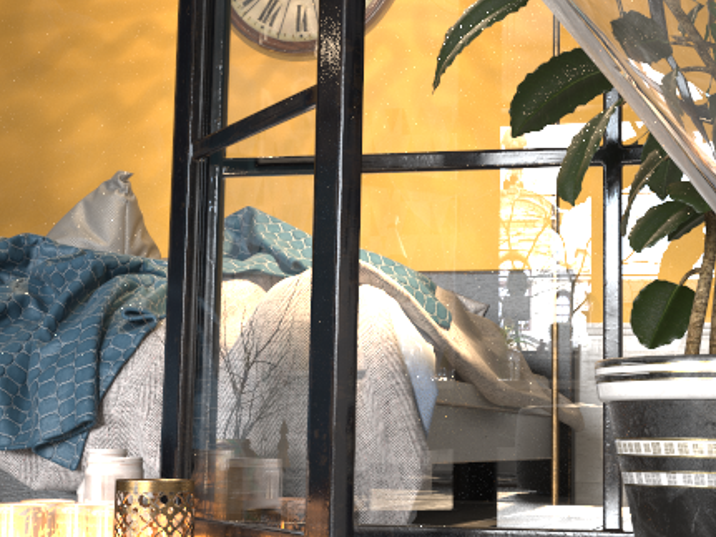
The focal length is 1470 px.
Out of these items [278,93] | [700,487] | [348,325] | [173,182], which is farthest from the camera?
[173,182]

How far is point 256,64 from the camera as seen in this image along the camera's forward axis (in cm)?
221

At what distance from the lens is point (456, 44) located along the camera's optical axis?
72.2 inches

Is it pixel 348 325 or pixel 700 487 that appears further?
pixel 348 325

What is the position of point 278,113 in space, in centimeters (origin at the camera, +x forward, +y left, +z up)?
(210, 11, 22)

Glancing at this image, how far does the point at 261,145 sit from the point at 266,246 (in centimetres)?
16

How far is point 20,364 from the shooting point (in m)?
2.99

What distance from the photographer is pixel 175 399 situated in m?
2.38

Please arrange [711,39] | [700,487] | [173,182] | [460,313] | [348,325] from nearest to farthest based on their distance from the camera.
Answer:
[711,39] < [700,487] < [348,325] < [460,313] < [173,182]

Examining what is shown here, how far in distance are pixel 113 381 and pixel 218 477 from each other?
2.25 ft

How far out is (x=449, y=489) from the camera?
7.41 feet

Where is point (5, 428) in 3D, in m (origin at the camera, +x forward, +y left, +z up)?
(2.89, 0.67, -0.31)

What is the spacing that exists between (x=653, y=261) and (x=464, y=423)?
1.25 ft

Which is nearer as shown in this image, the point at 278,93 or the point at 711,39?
the point at 711,39

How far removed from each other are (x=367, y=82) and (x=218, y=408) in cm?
58

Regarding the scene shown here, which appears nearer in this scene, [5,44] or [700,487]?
[700,487]

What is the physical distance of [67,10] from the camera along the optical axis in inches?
221

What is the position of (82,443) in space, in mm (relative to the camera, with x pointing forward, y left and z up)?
(2830, 519, -329)

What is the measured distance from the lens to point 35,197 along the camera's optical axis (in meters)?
5.57

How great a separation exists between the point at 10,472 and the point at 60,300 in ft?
1.17

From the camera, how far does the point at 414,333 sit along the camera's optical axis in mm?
2303

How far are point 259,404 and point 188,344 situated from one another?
0.31m

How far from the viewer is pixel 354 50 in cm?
192
